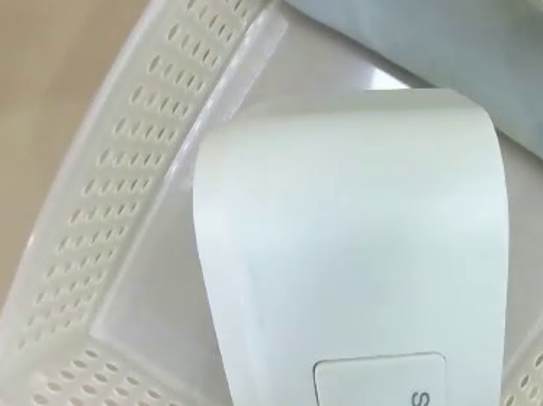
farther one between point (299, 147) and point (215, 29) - point (215, 29)
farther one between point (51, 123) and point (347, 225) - point (51, 123)
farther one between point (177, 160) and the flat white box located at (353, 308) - point (177, 160)
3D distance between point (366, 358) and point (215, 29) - 16 cm
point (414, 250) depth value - 7 cm
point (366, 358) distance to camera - 8 cm
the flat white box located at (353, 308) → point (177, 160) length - 18 cm
